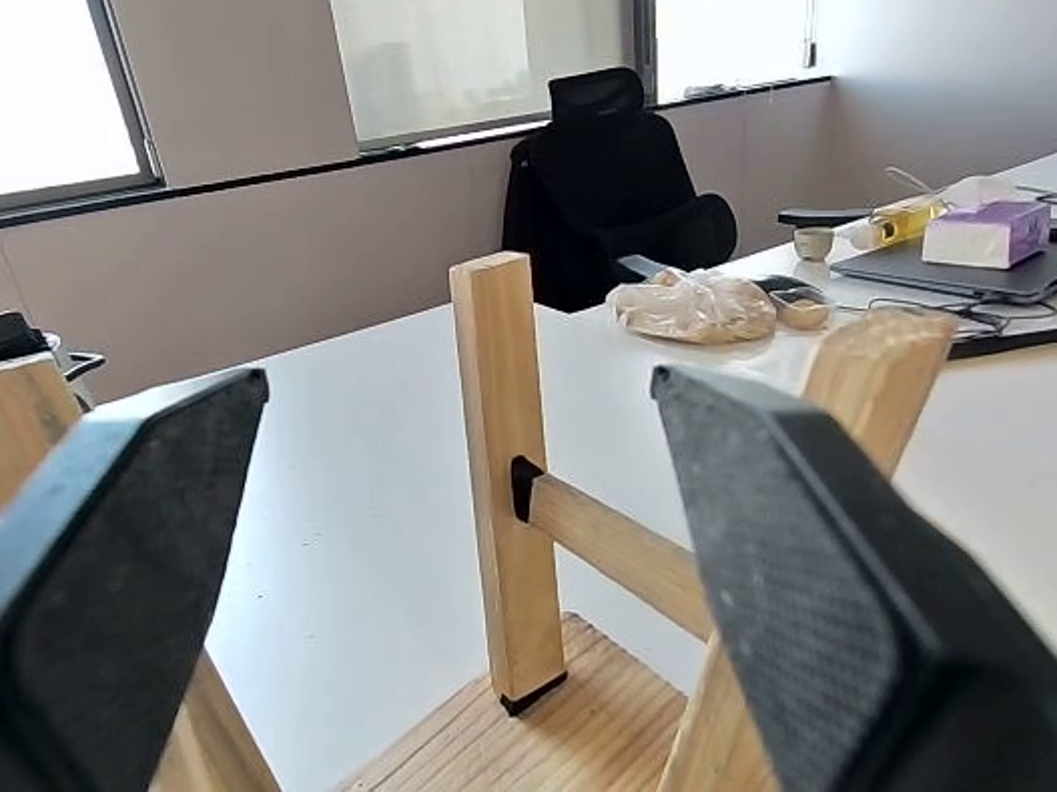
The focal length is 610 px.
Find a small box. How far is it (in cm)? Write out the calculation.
Pixel: (999, 235)
Endpoints: (986, 205), (986, 267)
Span in pixels = 267 - 205 = 62 px
Actual span: about 7.7 cm
Depth = focal length * actual span / span in pixels = 610 * 7.7 / 62 = 75.8 cm
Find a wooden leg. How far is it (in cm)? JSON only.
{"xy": [490, 289], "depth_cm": 24.5}
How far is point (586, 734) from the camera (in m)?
0.276
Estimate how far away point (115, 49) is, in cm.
128.3
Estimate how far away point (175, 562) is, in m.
0.077
